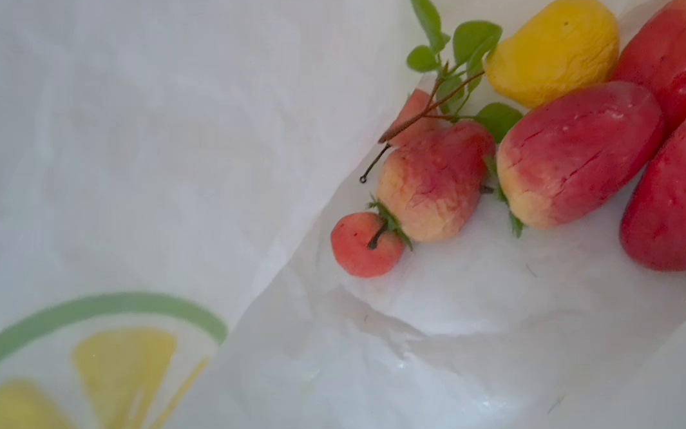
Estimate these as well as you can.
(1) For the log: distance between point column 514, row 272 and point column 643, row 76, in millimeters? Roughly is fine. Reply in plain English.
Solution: My estimate is 105 millimeters.
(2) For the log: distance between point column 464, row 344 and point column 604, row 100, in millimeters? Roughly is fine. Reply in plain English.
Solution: My estimate is 130 millimeters.
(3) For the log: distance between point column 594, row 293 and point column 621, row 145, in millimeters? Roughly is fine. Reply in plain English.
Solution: My estimate is 67 millimeters.
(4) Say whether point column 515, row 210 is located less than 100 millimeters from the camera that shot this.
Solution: No
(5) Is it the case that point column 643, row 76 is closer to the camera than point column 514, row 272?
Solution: Yes
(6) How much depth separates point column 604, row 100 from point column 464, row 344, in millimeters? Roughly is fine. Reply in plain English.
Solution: I'd say 53 millimeters.
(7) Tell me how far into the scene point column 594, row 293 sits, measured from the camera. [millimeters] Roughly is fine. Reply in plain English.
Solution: About 188 millimeters.
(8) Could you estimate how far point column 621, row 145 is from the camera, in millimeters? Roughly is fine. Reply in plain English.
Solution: I'd estimate 164 millimeters.
